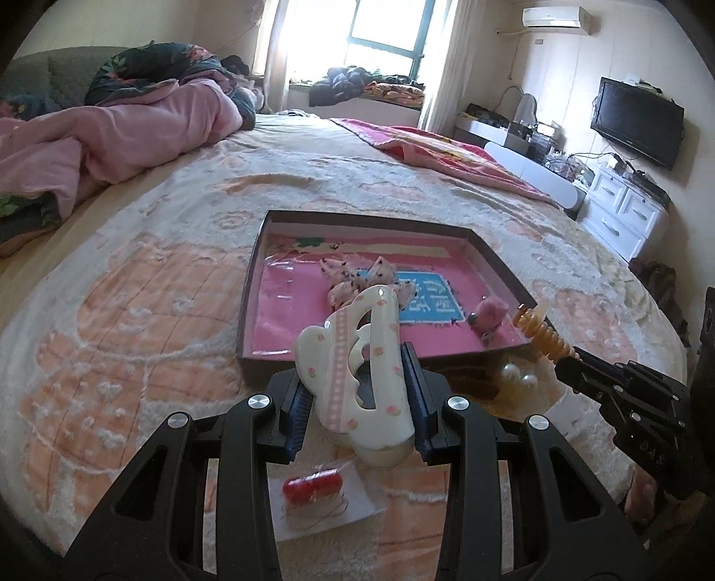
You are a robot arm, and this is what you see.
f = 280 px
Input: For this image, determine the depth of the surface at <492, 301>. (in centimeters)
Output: 25.7 centimeters.
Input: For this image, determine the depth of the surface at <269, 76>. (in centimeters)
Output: 181.0 centimeters.
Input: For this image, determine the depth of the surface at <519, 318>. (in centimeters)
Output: 16.8 centimeters.
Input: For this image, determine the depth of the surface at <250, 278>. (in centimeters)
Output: 23.0 centimeters.
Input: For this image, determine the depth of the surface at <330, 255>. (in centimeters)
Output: 33.0 centimeters.
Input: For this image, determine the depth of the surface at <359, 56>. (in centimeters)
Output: 234.0 centimeters.
